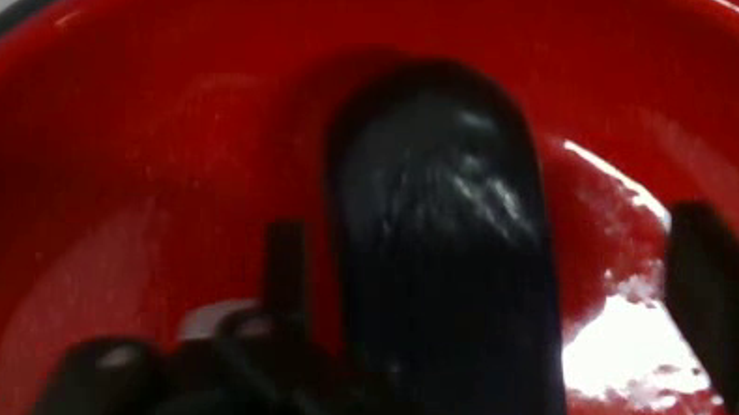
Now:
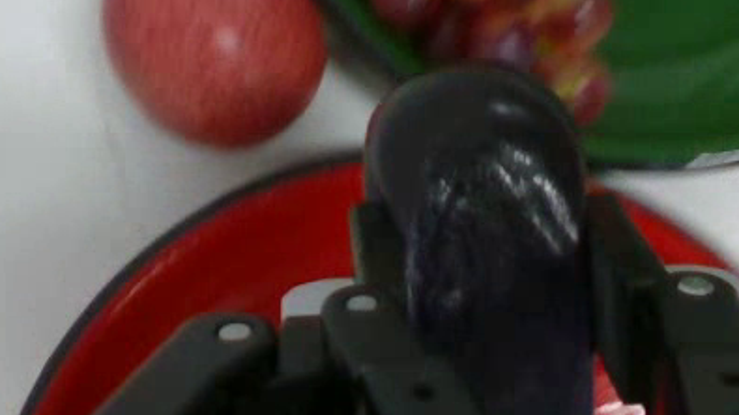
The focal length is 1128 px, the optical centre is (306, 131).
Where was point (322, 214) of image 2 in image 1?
out of view
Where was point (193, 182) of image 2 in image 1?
out of view
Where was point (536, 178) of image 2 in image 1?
moved
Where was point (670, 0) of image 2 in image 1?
out of view
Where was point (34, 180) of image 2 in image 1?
out of view
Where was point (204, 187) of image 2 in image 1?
out of view
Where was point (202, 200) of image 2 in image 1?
out of view
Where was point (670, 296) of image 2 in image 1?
on the gripper
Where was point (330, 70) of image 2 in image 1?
out of view
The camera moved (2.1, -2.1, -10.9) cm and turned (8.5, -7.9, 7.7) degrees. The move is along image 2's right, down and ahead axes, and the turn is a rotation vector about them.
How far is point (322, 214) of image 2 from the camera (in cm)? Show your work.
In image 1: out of view, so can't triangulate
Estimated depth ≈ 31.5 cm
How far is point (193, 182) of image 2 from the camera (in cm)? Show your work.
In image 1: out of view, so can't triangulate
Estimated depth ≈ 33.9 cm
